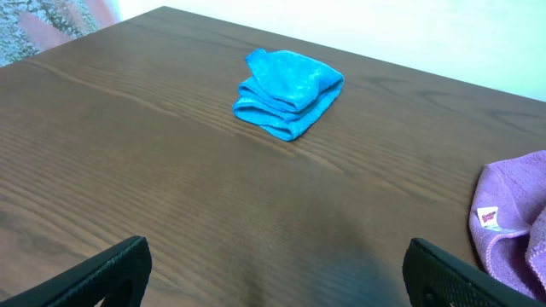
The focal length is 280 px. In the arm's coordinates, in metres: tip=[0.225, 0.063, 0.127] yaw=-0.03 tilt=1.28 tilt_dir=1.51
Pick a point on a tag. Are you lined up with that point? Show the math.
Tag: at (488, 212)
Spot straight below the gripper: below the image
Offset right in the image ≈ 0.238 m
Offset up in the image ≈ 0.123 m
Image right, in the arm's axes = (cos(yaw), sin(yaw)) = (cos(-0.03), sin(-0.03)) = (1.000, -0.030)
Image up, in the arm's axes = (-sin(yaw), cos(yaw)) = (0.030, 1.000)
Move = offset right × image right + offset up × image up = 0.238 × (1.000, -0.030) + 0.123 × (0.030, 1.000) = (0.242, 0.116) m
Goal = tip + move = (0.225, 0.063) + (0.242, 0.116) = (0.467, 0.179) m
Length of the move = √(0.242² + 0.116²) = 0.268 m
Lined up (within 0.02 m)? 0.268 ≥ 0.02, so no
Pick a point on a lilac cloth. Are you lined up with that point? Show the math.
Lilac cloth: at (510, 188)
Spot straight below the gripper: below the image
Offset right in the image ≈ 0.292 m
Offset up in the image ≈ 0.163 m
Image right, in the arm's axes = (cos(yaw), sin(yaw)) = (cos(-0.03), sin(-0.03)) = (1.000, -0.030)
Image up, in the arm's axes = (-sin(yaw), cos(yaw)) = (0.030, 1.000)
Move = offset right × image right + offset up × image up = 0.292 × (1.000, -0.030) + 0.163 × (0.030, 1.000) = (0.297, 0.154) m
Goal = tip + move = (0.225, 0.063) + (0.297, 0.154) = (0.522, 0.217) m
Length of the move = √(0.297² + 0.154²) = 0.335 m
Lined up (within 0.02 m)? 0.335 ≥ 0.02, so no
